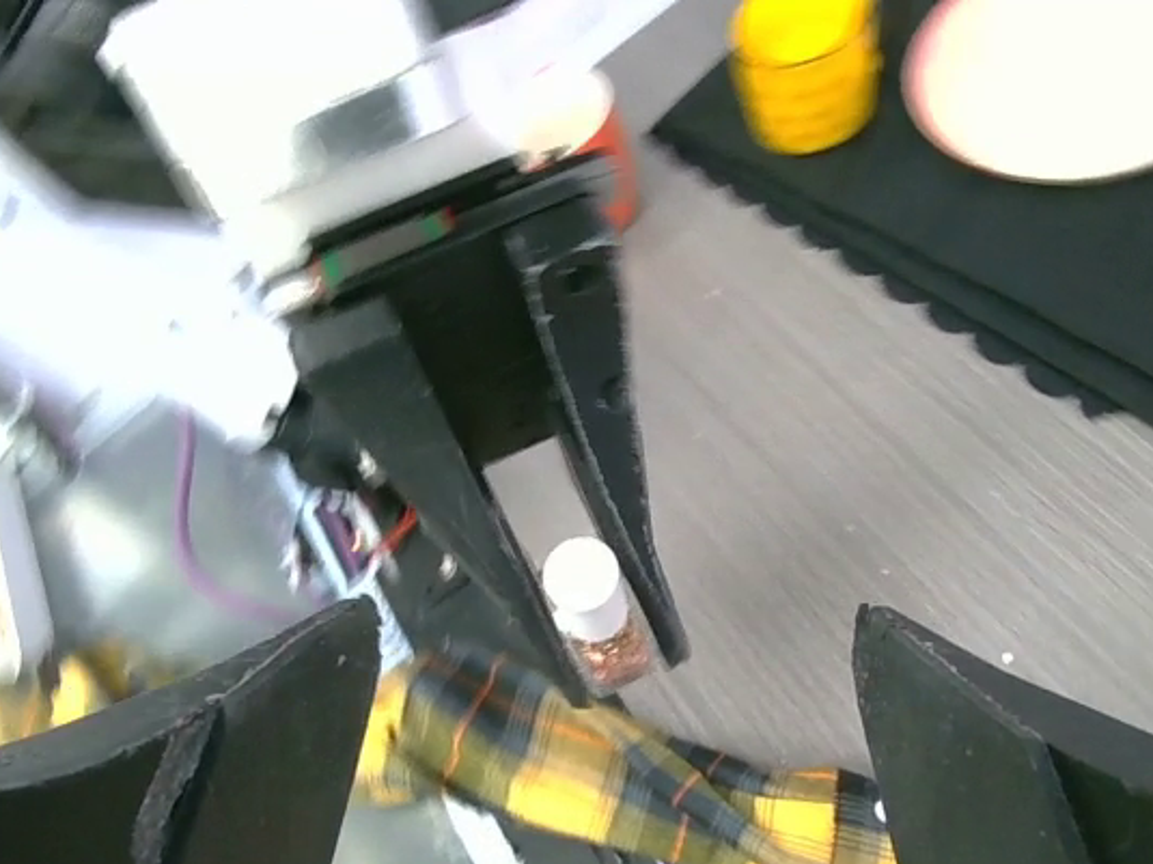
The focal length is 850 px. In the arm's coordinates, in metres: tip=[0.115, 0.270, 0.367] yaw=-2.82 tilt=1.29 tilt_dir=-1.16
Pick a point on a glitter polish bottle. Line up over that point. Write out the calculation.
Glitter polish bottle: pixel (582, 580)
Spot straight below the gripper: (810, 780)
Gap right in the picture ≈ -0.013 m
Gap up in the picture ≈ 0.015 m
Picture right, in the arm's axes = (cos(yaw), sin(yaw)) = (cos(-2.82), sin(-2.82)) = (-0.949, -0.316)
Picture up, in the arm's axes = (-sin(yaw), cos(yaw)) = (0.316, -0.949)
Move = gap right × picture right + gap up × picture up = -0.013 × (-0.949, -0.316) + 0.015 × (0.316, -0.949) = (0.017, -0.010) m
Target = tip + move = (0.115, 0.270) + (0.017, -0.010) = (0.132, 0.260) m
Length of the move = √(0.017² + (-0.010)²) = 0.01972 m
Already lined up (within 0.02 m)? 0.01972 < 0.02, so yes
